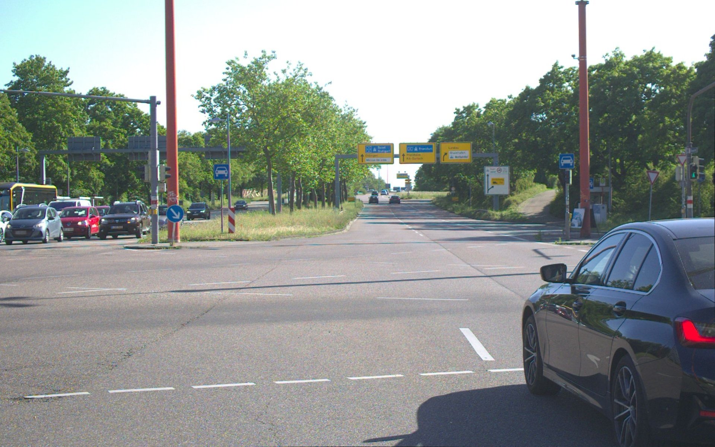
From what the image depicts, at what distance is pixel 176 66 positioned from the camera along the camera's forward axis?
48.0 meters

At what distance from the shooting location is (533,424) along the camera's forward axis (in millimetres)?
9036

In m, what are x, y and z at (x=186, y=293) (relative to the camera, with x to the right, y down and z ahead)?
(-2.81, 1.23, 21.23)

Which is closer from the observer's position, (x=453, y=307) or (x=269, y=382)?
(x=269, y=382)

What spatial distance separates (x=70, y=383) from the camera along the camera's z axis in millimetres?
11191

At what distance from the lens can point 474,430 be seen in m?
8.87

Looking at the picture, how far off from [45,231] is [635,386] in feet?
148

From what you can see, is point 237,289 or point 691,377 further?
point 237,289

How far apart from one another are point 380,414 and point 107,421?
6.58ft

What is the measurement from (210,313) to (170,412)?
815cm

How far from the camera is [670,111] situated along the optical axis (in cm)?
7255

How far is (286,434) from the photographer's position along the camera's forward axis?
28.5ft

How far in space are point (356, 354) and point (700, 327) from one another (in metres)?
6.73

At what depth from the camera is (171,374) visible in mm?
11653

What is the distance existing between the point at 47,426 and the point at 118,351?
423 centimetres

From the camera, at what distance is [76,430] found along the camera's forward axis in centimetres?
892

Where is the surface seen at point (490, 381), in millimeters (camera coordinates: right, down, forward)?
(1189, 1421, 11221)

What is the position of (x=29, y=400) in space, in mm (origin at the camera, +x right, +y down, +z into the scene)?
(-2611, 1448, 10220)

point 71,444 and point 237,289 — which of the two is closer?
point 71,444

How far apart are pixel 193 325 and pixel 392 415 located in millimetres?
6927

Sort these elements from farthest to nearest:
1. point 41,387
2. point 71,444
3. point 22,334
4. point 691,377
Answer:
point 22,334, point 41,387, point 71,444, point 691,377

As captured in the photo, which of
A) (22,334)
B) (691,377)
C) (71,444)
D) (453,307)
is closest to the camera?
(691,377)

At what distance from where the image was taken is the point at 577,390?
30.0 feet
